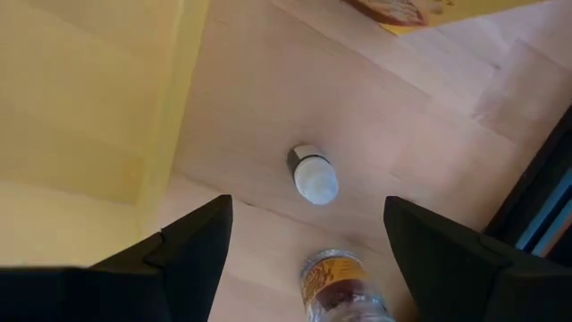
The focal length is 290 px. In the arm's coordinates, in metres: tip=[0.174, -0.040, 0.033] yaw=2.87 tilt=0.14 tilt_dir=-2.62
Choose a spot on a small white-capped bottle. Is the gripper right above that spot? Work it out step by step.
Small white-capped bottle: at (312, 174)
Spot straight below the gripper: (308, 199)
Error right in the picture ≈ 0.001 m
Error up in the picture ≈ 0.010 m
Picture right, in the arm's axes = (cos(yaw), sin(yaw)) = (cos(2.87), sin(2.87)) = (-0.963, 0.268)
Picture up, in the arm's axes = (-sin(yaw), cos(yaw)) = (-0.268, -0.963)
Move = error right · picture right + error up · picture up = 0.001 · (-0.963, 0.268) + 0.010 · (-0.268, -0.963) = (-0.004, -0.009) m
Goal = tip + move = (0.174, -0.040) + (-0.004, -0.009) = (0.170, -0.049) m
Length of the move = √((-0.004)² + (-0.009)²) = 0.010 m
Lined up (within 0.02 m)? 0.010 < 0.02, so yes
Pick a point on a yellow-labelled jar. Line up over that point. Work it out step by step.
Yellow-labelled jar: at (344, 286)
Spot straight below the gripper: (308, 199)
Error right in the picture ≈ 0.022 m
Error up in the picture ≈ -0.052 m
Picture right, in the arm's axes = (cos(yaw), sin(yaw)) = (cos(2.87), sin(2.87)) = (-0.963, 0.268)
Picture up, in the arm's axes = (-sin(yaw), cos(yaw)) = (-0.268, -0.963)
Move = error right · picture right + error up · picture up = 0.022 · (-0.963, 0.268) + (-0.052) · (-0.268, -0.963) = (-0.007, 0.056) m
Goal = tip + move = (0.174, -0.040) + (-0.007, 0.056) = (0.167, 0.016) m
Length of the move = √((-0.007)² + 0.056²) = 0.056 m
Already lined up (within 0.02 m)? 0.056 ≥ 0.02, so no
